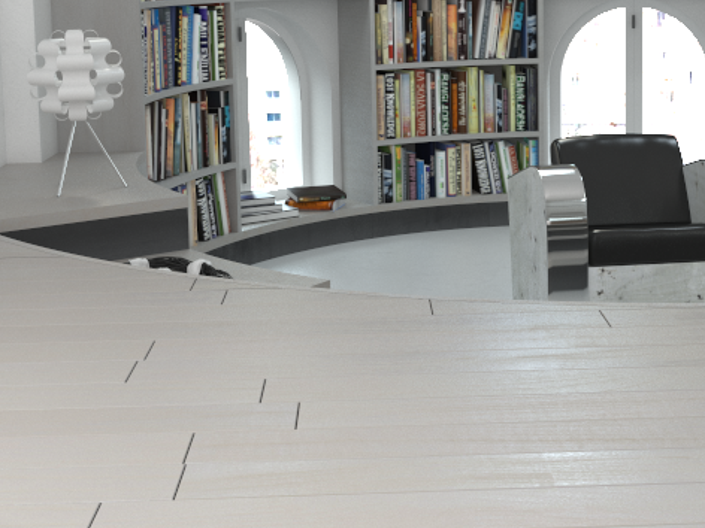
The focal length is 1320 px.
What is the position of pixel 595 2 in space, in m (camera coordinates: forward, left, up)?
(7.17, -1.34, 1.44)

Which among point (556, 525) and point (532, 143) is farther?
point (532, 143)

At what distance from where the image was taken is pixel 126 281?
122 inches

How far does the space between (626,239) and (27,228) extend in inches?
83.0

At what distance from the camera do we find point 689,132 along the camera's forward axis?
1251 inches

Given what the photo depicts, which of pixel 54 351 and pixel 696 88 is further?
pixel 696 88

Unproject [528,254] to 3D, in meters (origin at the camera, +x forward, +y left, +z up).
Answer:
(5.07, -0.67, 0.04)

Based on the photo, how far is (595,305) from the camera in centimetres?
278

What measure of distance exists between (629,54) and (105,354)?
5340 millimetres

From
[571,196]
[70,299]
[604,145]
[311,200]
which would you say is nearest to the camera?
[70,299]

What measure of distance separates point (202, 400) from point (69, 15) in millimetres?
3270

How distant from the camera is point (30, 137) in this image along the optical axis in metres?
5.01

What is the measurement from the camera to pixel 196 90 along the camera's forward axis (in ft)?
19.6

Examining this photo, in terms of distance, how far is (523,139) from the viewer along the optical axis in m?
7.28

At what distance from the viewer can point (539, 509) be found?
5.83 ft

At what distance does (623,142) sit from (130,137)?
1.97 meters

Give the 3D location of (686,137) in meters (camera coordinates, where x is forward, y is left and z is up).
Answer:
(31.80, -8.13, 3.05)

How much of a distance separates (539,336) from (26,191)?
2.35m

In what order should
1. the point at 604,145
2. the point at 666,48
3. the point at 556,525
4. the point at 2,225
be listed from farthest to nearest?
the point at 666,48 > the point at 604,145 > the point at 2,225 > the point at 556,525

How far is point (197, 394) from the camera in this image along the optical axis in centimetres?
229

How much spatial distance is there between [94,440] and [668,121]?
30.9m

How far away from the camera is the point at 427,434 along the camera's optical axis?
2061 millimetres

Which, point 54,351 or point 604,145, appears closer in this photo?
point 54,351
